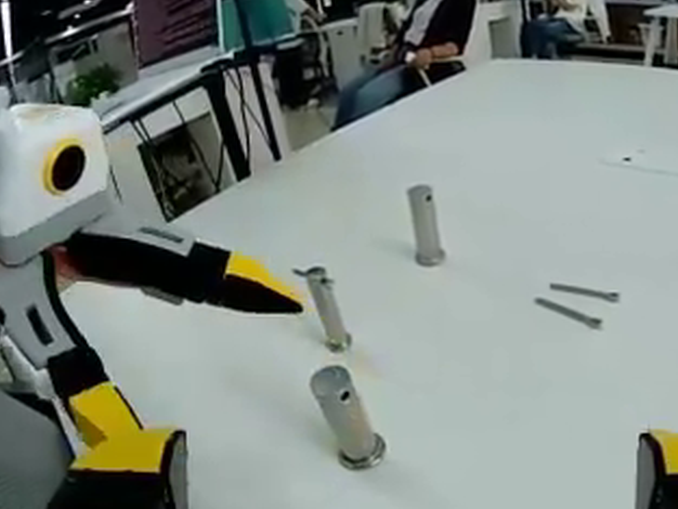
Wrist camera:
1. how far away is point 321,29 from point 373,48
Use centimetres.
Around 82.0 centimetres.
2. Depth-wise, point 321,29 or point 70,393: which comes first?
Point 70,393.
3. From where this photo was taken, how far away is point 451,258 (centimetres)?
Around 37.6 centimetres.
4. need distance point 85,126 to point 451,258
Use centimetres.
Around 29.3 centimetres.
